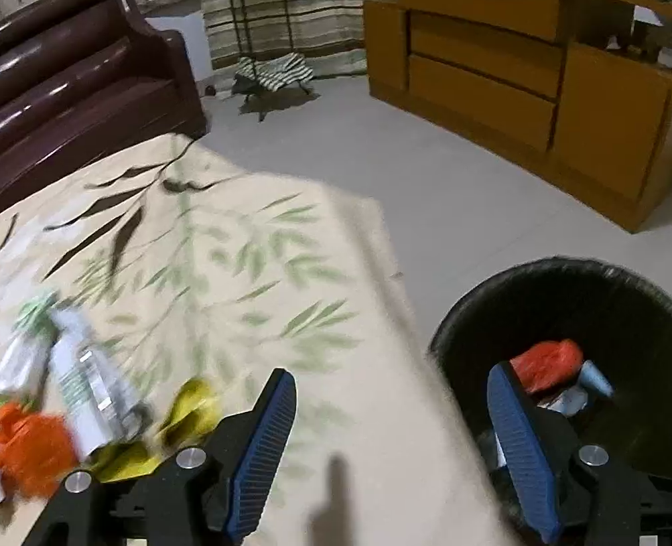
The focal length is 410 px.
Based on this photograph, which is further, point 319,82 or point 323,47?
point 319,82

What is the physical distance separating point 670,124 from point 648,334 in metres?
0.83

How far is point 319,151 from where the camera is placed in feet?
5.04

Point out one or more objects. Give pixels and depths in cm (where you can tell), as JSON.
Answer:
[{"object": "bed", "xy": [251, 253], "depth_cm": 23.9}, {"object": "wooden cabinet", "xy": [532, 92], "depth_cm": 106.9}, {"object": "dark brown sofa", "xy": [17, 106]}, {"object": "thin metal stand", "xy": [251, 19], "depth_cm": 177.2}]

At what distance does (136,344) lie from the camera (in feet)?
0.67

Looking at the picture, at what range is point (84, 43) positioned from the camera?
1.58m

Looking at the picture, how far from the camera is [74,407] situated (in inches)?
6.64

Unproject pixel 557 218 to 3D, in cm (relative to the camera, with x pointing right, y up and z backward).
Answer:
(65.1, 16.4, -108.7)

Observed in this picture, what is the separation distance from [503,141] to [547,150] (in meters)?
0.19

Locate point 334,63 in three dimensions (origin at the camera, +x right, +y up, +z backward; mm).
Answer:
(-35, 1127, -2026)

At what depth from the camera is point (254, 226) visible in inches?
10.09

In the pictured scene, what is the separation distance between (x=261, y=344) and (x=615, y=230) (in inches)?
47.31

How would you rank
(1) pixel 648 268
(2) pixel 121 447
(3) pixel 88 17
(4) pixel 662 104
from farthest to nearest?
(3) pixel 88 17 → (1) pixel 648 268 → (4) pixel 662 104 → (2) pixel 121 447

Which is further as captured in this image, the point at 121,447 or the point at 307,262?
the point at 307,262

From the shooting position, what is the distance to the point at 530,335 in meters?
0.38

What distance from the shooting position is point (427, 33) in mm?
1307

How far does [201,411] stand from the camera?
15.8cm

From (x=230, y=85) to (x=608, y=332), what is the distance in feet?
7.45
